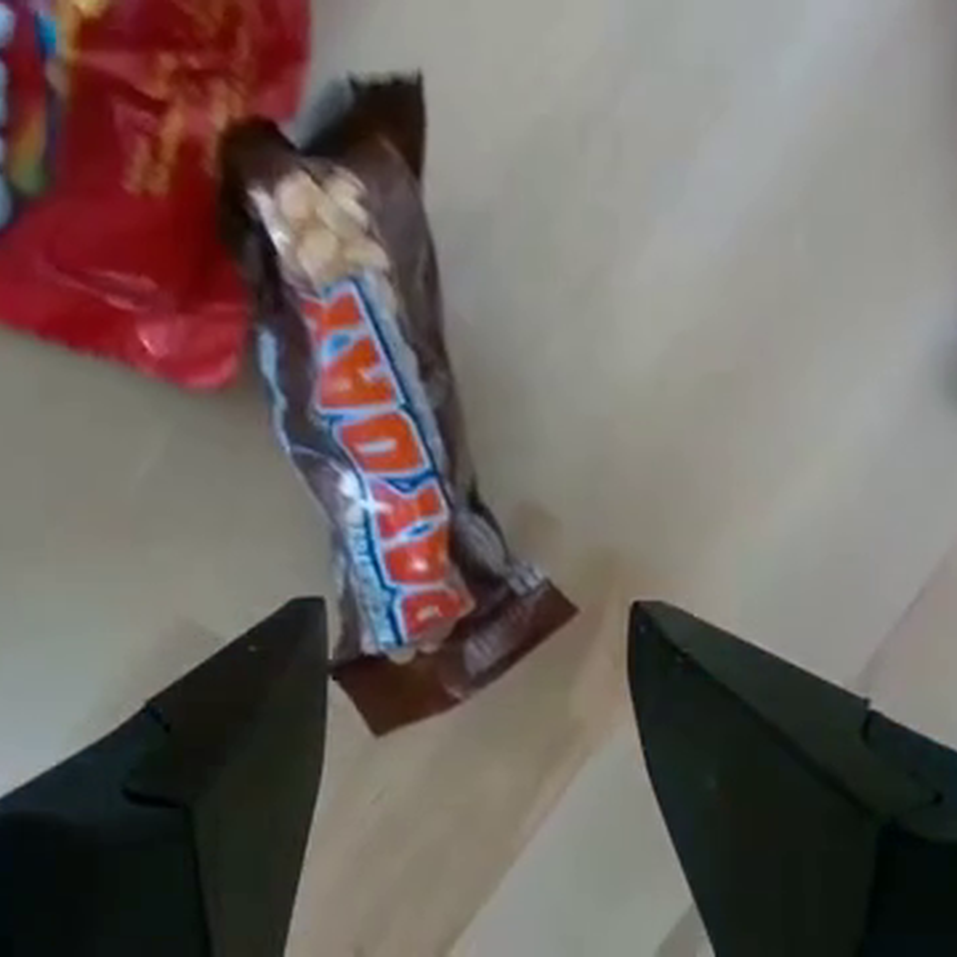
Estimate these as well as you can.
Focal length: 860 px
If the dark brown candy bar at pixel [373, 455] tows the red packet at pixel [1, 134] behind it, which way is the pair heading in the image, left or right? right
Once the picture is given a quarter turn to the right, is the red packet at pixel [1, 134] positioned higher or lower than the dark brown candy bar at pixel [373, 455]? higher
